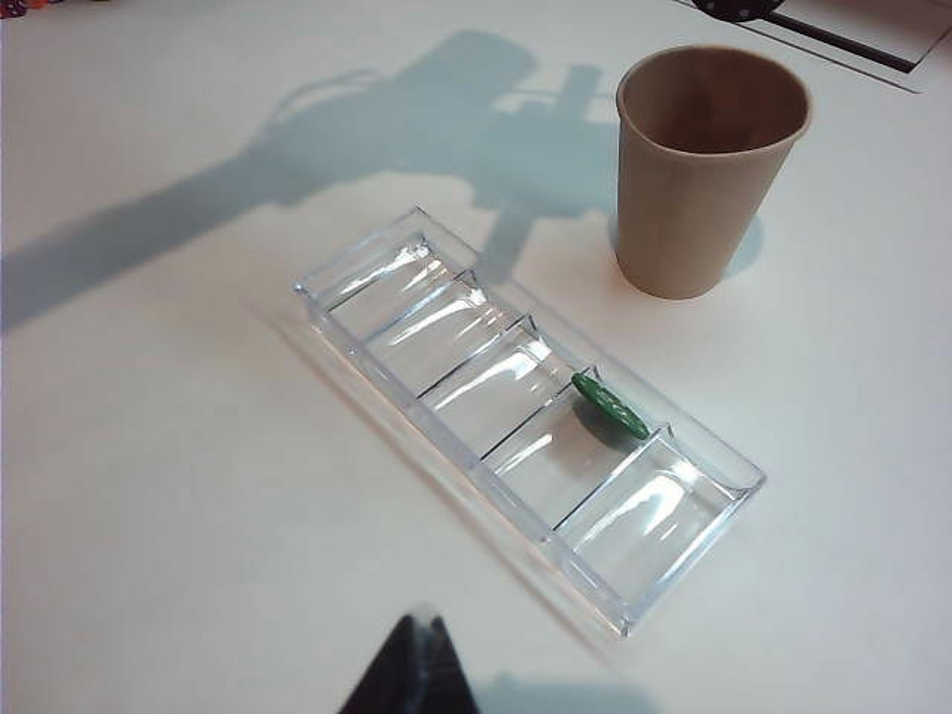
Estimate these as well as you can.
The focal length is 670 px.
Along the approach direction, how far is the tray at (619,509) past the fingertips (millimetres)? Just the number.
138
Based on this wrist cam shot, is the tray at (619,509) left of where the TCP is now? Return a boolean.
false
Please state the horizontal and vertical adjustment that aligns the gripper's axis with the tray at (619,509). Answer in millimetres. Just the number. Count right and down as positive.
(60, 113)
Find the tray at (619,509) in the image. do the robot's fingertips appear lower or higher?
lower
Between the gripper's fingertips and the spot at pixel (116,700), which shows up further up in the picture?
the gripper's fingertips
